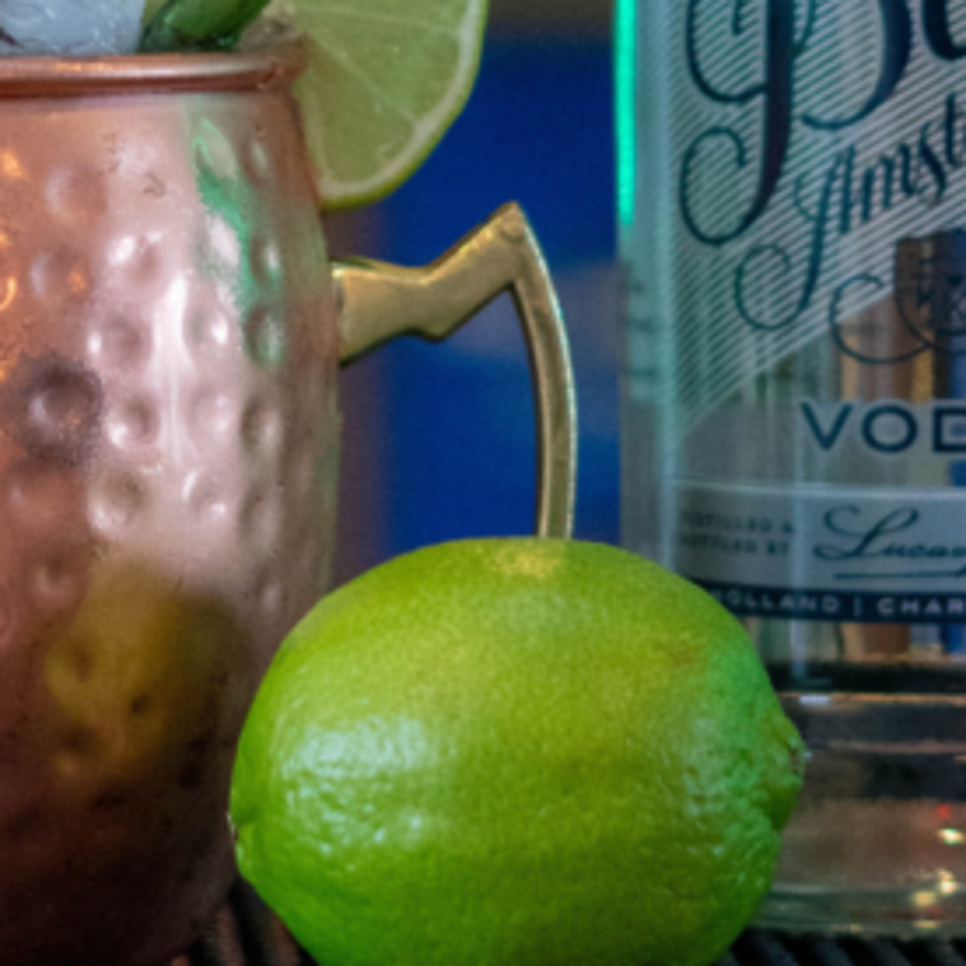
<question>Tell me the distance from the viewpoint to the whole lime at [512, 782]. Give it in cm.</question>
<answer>72.2 centimeters.</answer>
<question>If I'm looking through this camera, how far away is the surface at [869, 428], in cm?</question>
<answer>79.6 centimeters.</answer>
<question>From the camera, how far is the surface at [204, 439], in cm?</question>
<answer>74.6 centimeters.</answer>
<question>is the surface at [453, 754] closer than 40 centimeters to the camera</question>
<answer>No.</answer>
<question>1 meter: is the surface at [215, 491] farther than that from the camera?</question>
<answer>No.</answer>
